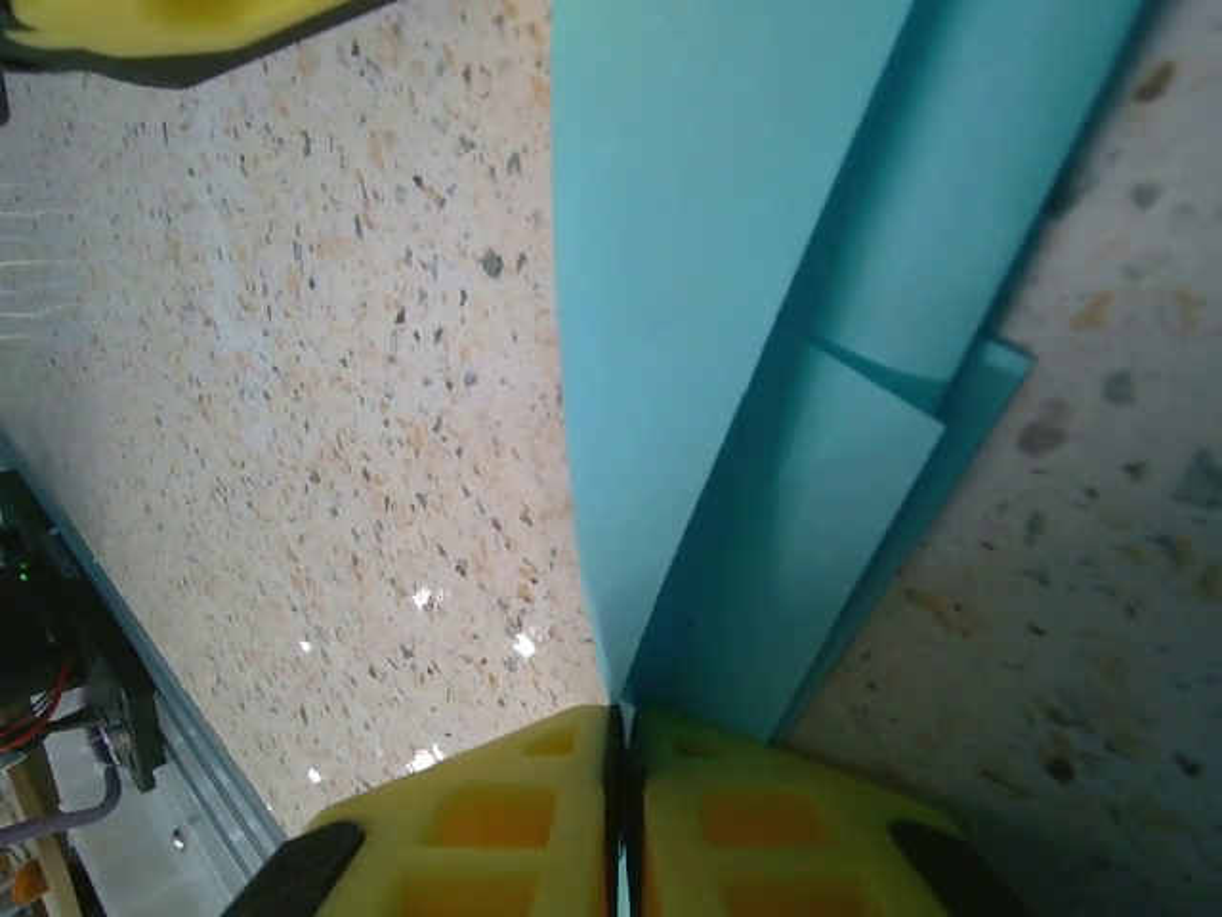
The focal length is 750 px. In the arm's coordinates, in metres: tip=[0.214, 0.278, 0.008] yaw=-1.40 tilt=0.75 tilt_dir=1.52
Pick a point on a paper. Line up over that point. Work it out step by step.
Paper: at (764, 287)
Spot straight below the gripper: (638, 734)
Error right in the picture ≈ 0.018 m
Error up in the picture ≈ 0.057 m
Picture right, in the arm's axes = (cos(yaw), sin(yaw)) = (cos(-1.40), sin(-1.40)) = (0.170, -0.985)
Picture up, in the arm's axes = (-sin(yaw), cos(yaw)) = (0.985, 0.170)
Move = error right * picture right + error up * picture up = 0.018 * (0.170, -0.985) + 0.057 * (0.985, 0.170) = (0.059, -0.008) m
Target = tip + move = (0.214, 0.278) + (0.059, -0.008) = (0.273, 0.270) m
Length of the move = sqrt(0.059^2 + (-0.008)^2) = 0.060 m
Lined up before the move (within 0.02 m)? 0.060 >= 0.02, so no
